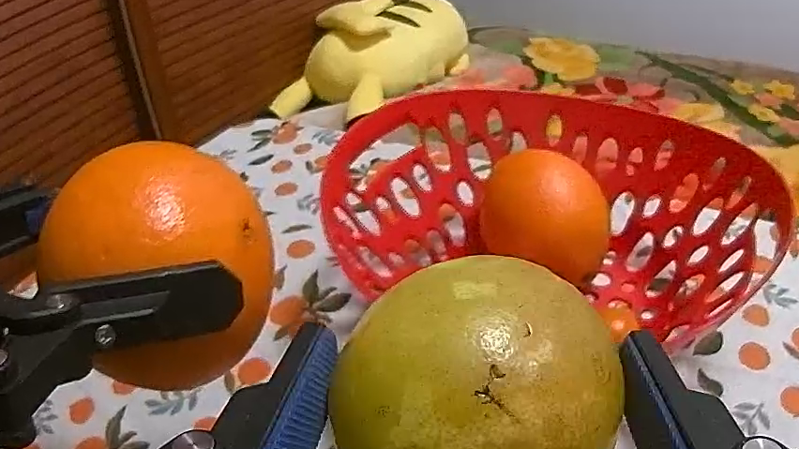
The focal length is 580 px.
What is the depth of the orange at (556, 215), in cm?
34.3
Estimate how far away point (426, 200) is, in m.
0.37
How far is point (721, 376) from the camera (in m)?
0.30
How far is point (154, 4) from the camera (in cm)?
80.3
